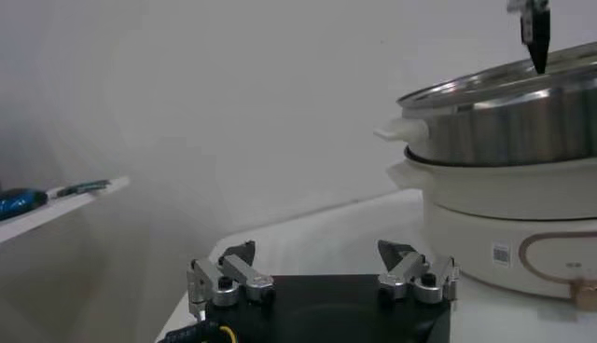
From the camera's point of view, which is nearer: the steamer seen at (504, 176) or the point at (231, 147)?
The steamer seen at (504, 176).
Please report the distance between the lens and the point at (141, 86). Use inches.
About 25.8 in from the camera.
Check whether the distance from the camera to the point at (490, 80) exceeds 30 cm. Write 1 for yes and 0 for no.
1
